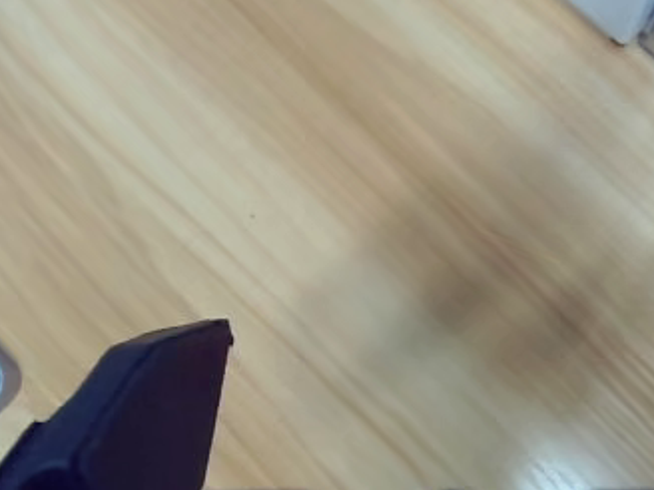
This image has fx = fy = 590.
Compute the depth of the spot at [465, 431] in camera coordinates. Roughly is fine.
22 cm

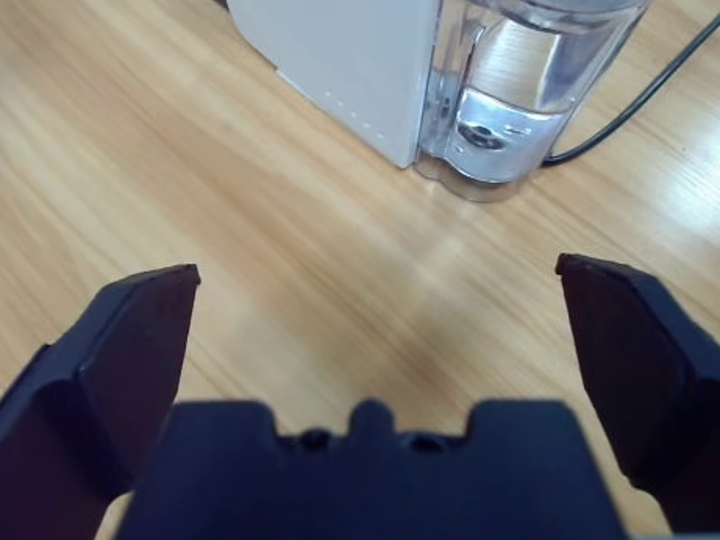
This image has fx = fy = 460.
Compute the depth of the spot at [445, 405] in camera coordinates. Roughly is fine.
26 cm

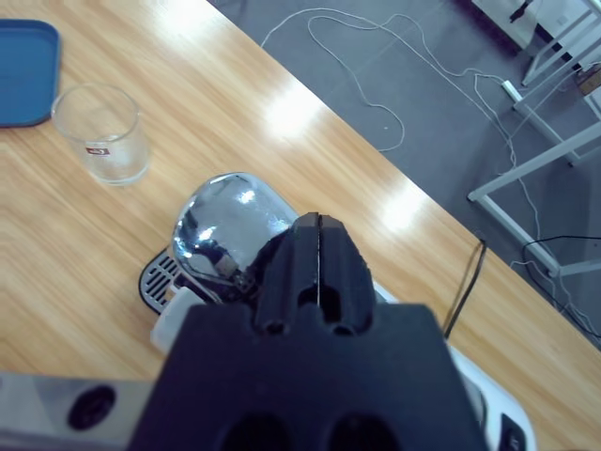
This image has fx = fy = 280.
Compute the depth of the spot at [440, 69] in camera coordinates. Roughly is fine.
206 cm

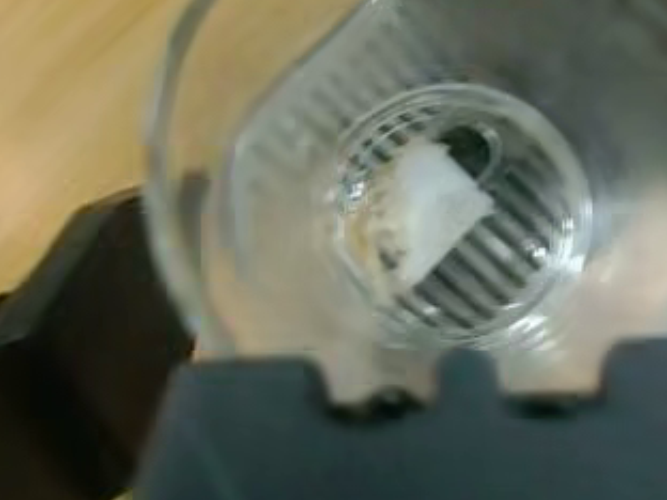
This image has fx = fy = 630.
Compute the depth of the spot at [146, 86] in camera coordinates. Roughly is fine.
19 cm

